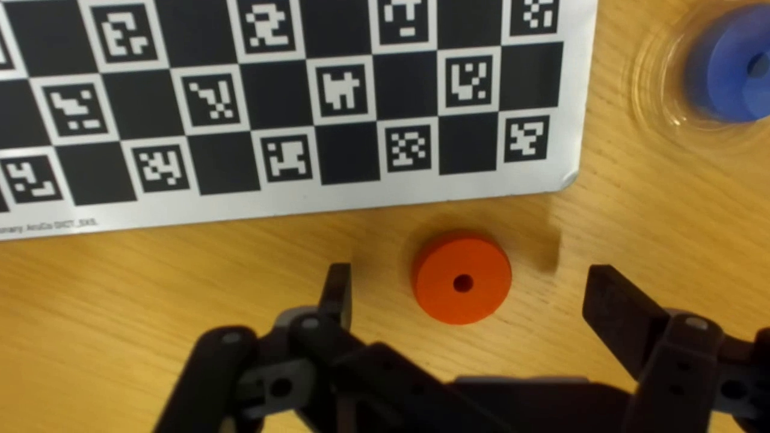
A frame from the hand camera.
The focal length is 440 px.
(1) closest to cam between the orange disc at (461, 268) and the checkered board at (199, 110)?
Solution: The checkered board.
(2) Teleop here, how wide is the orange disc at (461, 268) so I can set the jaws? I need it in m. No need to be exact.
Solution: 0.04 metres.
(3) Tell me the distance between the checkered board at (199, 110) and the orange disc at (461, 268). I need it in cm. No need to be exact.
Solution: 10 centimetres.
